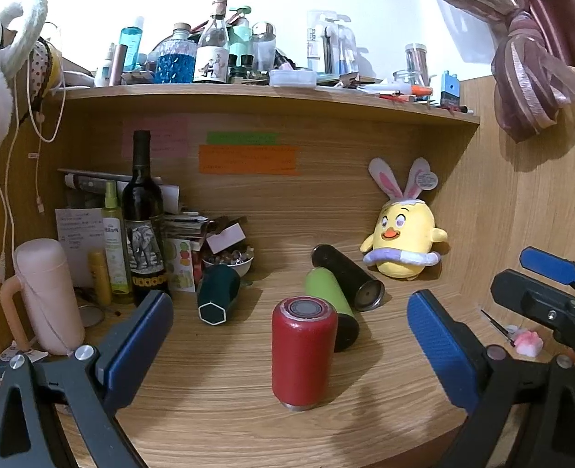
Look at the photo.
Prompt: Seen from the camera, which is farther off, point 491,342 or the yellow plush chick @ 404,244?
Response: yellow plush chick @ 404,244

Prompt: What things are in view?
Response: There are bottles, several cup-like objects, a pink pitcher, a yellow plush with bunny ears, papers, a wooden shelf and black gripper parts.

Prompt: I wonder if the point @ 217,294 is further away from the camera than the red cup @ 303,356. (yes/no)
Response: yes

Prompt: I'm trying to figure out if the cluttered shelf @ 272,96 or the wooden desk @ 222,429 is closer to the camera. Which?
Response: wooden desk

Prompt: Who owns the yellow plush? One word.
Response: Unknown

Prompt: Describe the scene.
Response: A wooden desk holds a red cylinder standing upright, with other cup-like objects lying behind it and a yellow plush with bunny ears at the back. Bottles and a pink pitcher stand on the left, and a shelf above is crowded with bottles and containers. Black gripper parts show at the lower left and right.

